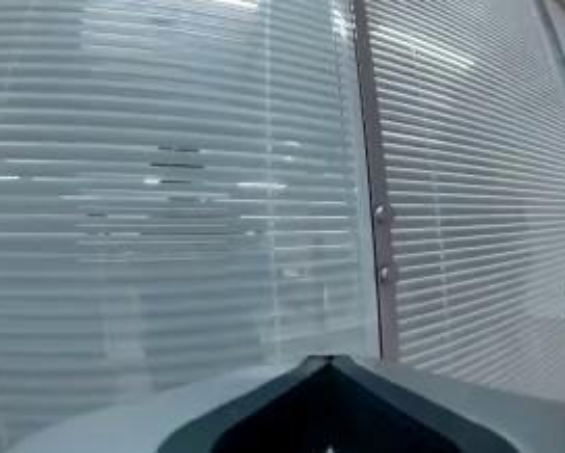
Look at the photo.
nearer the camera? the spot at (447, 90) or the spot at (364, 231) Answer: The spot at (364, 231).
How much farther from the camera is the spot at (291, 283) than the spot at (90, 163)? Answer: ~7.5 cm.
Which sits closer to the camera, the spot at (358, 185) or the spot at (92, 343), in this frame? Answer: The spot at (92, 343).
